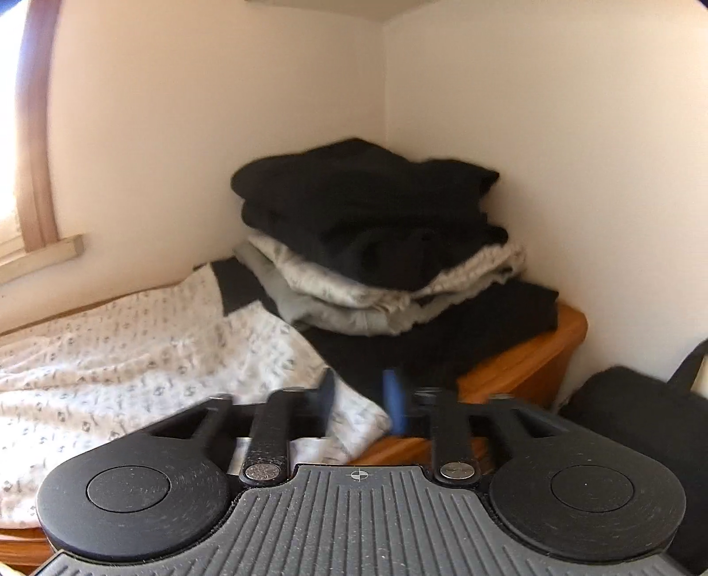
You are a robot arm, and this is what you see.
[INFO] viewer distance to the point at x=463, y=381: 27.5 cm
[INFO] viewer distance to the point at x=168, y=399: 26.6 cm
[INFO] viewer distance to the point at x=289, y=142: 49.9 cm
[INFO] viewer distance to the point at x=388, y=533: 4.6 cm
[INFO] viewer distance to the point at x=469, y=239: 35.4 cm
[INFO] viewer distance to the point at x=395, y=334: 28.6 cm
